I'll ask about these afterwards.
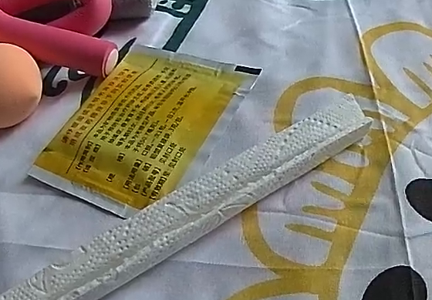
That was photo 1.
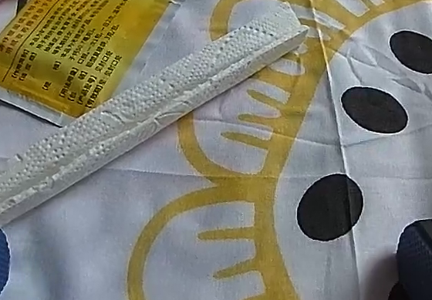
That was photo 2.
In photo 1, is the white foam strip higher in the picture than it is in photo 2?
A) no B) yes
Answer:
A) no
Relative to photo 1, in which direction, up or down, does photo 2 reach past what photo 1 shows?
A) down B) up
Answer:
A) down
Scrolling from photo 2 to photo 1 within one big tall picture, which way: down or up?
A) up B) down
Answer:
A) up
